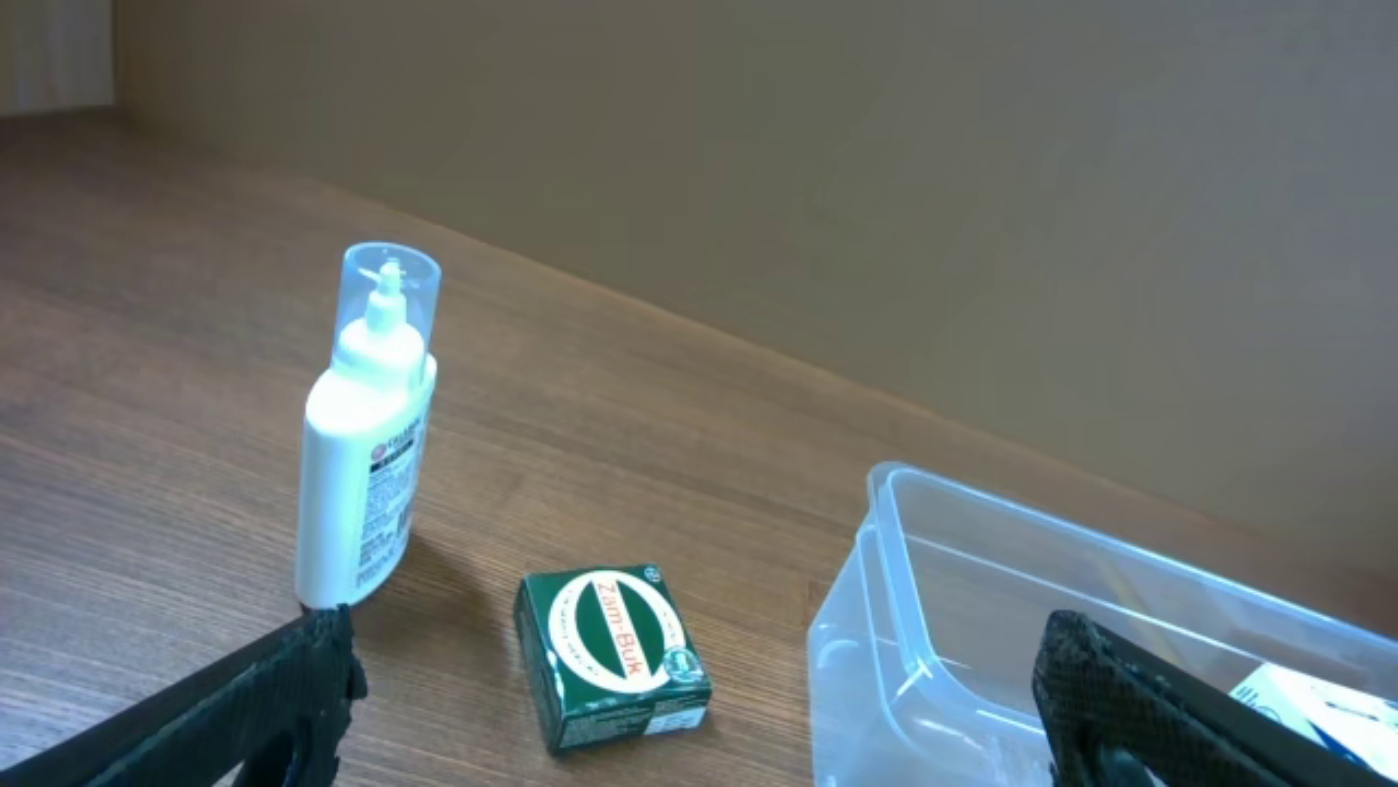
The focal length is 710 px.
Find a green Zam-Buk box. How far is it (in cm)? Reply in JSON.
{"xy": [619, 678], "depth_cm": 25.9}
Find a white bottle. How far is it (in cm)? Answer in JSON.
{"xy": [372, 394], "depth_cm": 23.0}
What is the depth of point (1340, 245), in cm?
54.0
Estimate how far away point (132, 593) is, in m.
0.249
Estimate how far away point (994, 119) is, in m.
0.526
